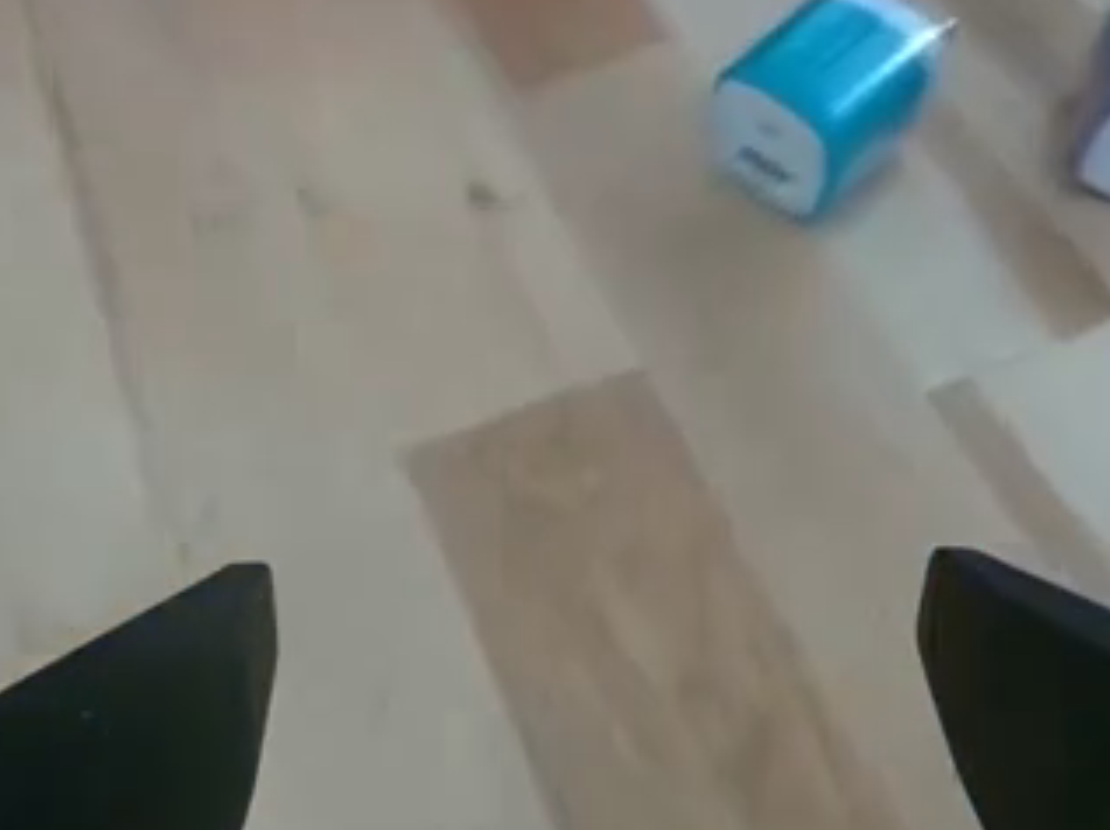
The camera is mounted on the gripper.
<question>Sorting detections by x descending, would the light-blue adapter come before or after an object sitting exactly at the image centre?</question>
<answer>Before.</answer>
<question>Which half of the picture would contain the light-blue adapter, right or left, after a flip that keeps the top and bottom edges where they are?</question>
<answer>Left.</answer>
